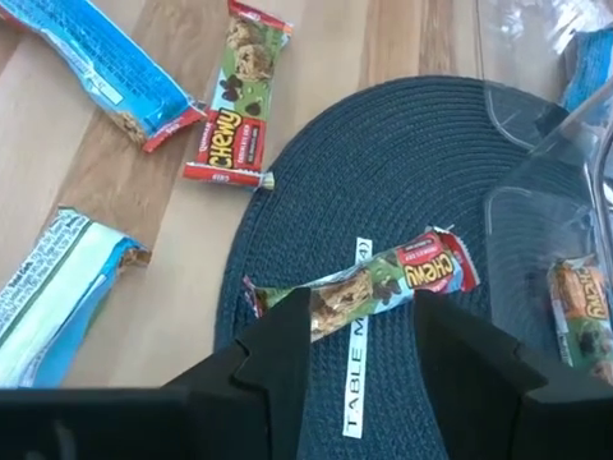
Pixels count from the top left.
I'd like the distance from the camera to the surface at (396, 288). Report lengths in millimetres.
Looks like 192 mm.
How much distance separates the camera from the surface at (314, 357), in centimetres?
Depth: 18.9 cm.
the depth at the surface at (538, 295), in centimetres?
Approximately 23.9 cm.
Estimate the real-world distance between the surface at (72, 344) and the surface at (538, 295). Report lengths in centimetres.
About 24.0 cm.
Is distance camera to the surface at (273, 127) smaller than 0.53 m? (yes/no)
Yes
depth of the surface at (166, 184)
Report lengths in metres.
0.201 m.
